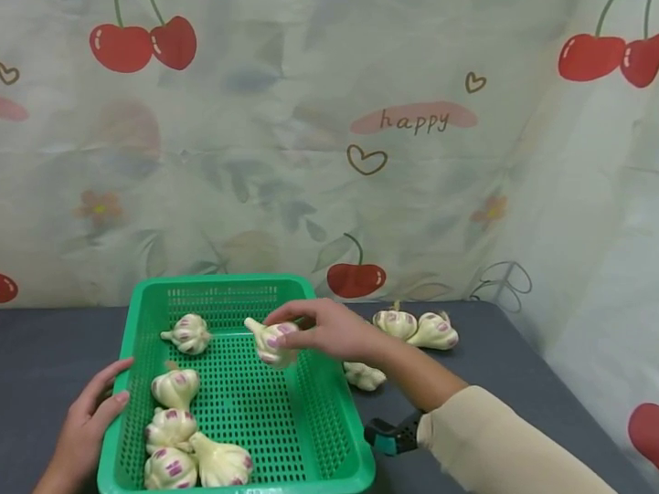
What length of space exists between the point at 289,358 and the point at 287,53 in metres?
0.43

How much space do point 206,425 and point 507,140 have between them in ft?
2.00

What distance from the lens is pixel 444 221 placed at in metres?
0.77

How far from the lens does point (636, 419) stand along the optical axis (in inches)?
27.35

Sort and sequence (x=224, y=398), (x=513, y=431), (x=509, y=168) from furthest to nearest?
(x=509, y=168)
(x=224, y=398)
(x=513, y=431)

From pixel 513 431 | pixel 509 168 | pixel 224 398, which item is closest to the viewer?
pixel 513 431

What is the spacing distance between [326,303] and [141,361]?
0.874 feet

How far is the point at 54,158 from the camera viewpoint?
569 mm

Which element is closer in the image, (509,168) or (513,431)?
(513,431)

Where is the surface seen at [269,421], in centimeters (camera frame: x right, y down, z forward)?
(-8.1, 25.1, 61.1)

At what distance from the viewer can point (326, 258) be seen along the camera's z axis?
2.610ft

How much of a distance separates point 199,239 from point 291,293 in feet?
0.59

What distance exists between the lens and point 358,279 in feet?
2.74

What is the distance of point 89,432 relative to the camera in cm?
44.3

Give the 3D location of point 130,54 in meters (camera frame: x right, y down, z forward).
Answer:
(-0.252, -0.274, 0.527)

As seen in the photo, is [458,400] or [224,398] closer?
[458,400]

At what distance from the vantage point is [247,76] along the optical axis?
1.919ft

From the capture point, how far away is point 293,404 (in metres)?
0.64

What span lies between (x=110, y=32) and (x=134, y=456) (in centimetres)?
55.7

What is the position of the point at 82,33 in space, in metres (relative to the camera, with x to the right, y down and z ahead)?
(-0.301, -0.293, 0.494)

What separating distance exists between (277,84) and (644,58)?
44.3 cm

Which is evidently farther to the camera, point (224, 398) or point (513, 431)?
point (224, 398)

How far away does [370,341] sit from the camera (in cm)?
47.7
